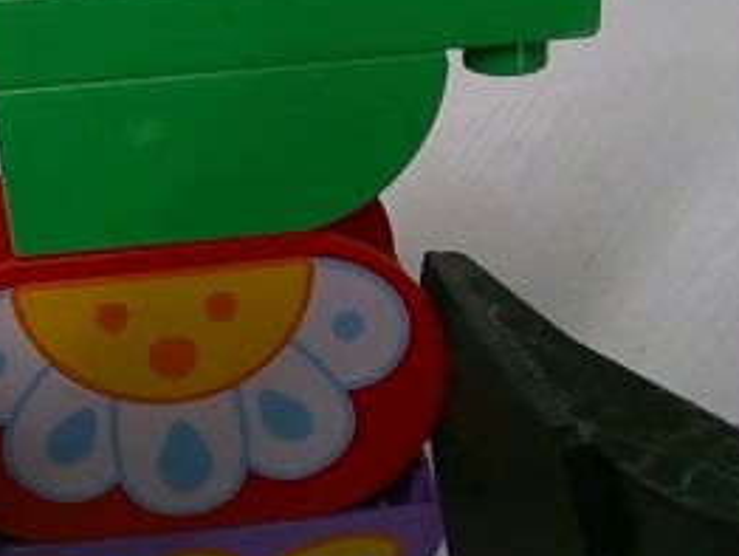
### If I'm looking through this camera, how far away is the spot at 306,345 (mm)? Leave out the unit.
125

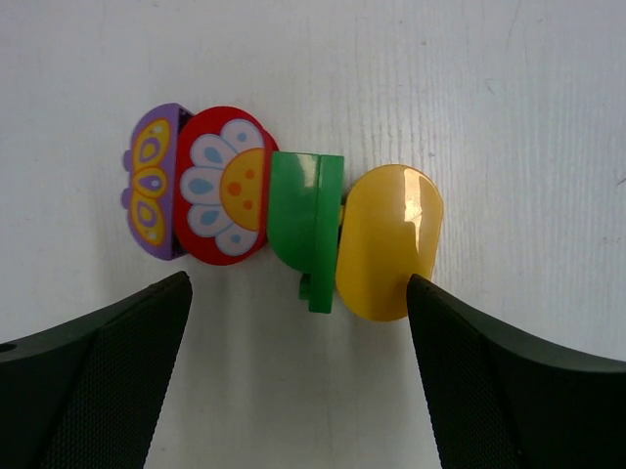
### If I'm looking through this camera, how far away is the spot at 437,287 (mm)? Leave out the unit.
128

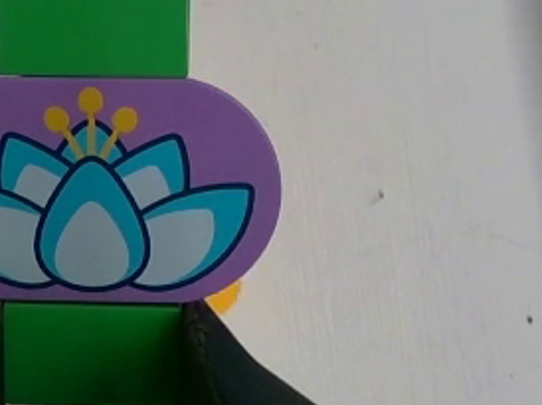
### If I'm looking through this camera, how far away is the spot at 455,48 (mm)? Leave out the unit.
480

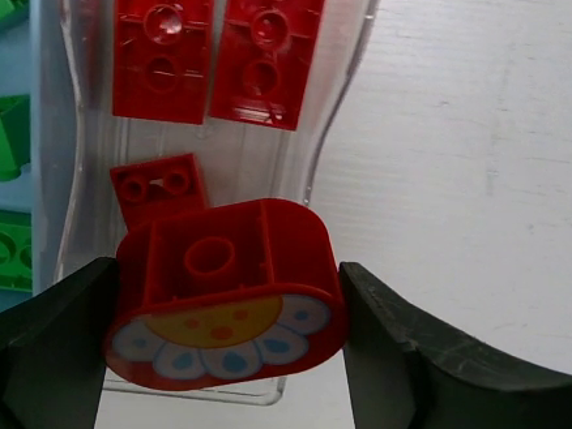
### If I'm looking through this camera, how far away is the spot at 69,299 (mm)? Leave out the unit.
107

